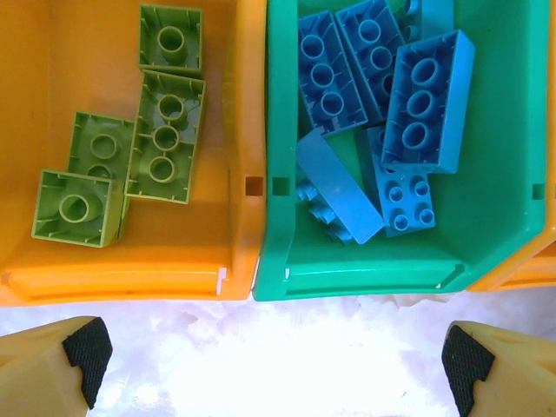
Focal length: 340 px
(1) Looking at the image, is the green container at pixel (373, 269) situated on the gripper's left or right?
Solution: Right!
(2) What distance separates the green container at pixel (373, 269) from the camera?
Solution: I'd say 172 millimeters.
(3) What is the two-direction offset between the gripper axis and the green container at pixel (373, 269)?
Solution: Shift 50 millimeters to the right and 30 millimeters down.
